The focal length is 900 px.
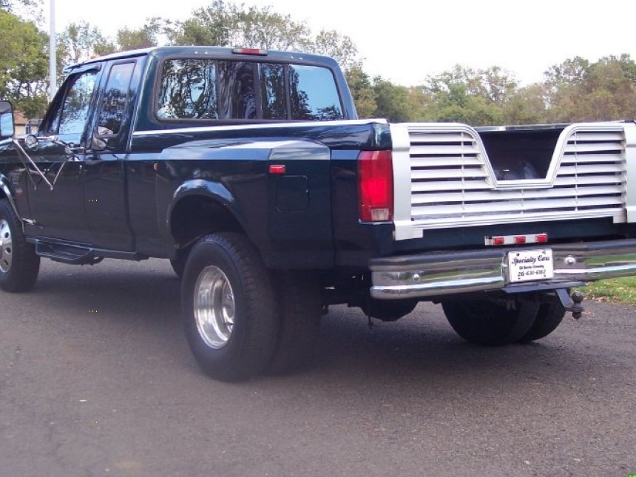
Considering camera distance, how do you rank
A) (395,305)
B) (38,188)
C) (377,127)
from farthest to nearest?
(38,188) → (395,305) → (377,127)

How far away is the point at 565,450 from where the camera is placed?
14.7 ft

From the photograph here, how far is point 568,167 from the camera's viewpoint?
18.0 feet

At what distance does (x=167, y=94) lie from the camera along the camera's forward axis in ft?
22.3

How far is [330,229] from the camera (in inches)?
197

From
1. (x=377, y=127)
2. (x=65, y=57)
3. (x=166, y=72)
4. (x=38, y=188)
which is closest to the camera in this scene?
(x=377, y=127)

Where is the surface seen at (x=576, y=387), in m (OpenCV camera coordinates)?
(1.60, 0.92, 5.56)

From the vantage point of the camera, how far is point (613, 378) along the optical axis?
575 centimetres

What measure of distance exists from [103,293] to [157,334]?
2.04 meters

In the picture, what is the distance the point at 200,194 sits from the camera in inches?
228

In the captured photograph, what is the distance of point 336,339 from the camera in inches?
276

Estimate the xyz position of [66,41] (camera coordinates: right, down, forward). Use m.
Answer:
(-20.90, -16.44, 74.42)

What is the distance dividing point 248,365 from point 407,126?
1.81 meters

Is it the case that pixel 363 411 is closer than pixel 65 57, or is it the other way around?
pixel 363 411

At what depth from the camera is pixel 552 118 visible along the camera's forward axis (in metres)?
51.4

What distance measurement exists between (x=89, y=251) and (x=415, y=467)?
13.3ft

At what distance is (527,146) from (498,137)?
0.22 meters

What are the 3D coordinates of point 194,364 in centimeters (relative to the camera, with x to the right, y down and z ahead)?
(-86, 88, 625)

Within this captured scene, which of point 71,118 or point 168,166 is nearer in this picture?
point 168,166

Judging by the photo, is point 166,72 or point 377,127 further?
point 166,72

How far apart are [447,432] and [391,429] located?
0.99 ft

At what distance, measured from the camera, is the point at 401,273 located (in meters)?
4.76

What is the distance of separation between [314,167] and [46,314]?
3.87m
